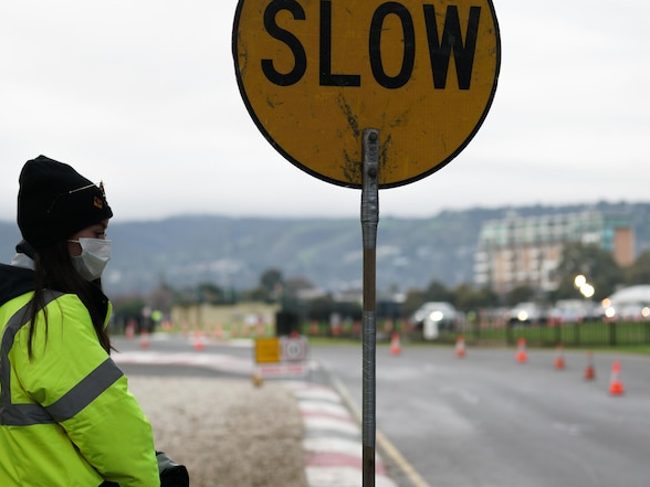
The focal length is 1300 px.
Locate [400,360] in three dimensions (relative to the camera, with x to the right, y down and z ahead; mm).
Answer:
(2190, 3386, 37681)

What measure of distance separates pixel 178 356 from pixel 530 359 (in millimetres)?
11614

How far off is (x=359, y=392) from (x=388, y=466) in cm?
1192

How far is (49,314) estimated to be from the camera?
349 cm

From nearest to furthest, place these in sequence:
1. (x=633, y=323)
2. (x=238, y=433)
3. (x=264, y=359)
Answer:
1. (x=238, y=433)
2. (x=264, y=359)
3. (x=633, y=323)

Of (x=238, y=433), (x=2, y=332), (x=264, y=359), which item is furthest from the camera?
(x=264, y=359)

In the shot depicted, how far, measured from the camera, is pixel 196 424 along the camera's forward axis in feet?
62.1

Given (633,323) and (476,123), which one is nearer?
(476,123)

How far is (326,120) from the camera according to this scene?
159 inches

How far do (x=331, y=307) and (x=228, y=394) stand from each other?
49781mm

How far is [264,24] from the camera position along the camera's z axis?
13.3 feet

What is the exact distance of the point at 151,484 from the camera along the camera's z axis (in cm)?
354

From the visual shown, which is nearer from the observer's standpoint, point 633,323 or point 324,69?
point 324,69

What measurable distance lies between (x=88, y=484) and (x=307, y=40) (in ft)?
4.94

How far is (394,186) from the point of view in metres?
4.05

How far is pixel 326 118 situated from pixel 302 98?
3.8 inches

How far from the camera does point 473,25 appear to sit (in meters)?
4.15

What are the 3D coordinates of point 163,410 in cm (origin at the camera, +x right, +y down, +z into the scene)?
(-264, 272, 2133)

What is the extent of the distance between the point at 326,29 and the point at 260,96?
302 millimetres

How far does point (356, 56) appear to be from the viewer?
160 inches

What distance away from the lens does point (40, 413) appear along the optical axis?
3.50 metres

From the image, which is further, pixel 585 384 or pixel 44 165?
pixel 585 384

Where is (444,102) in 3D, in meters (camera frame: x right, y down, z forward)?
(0.38, -0.45, 4.11)
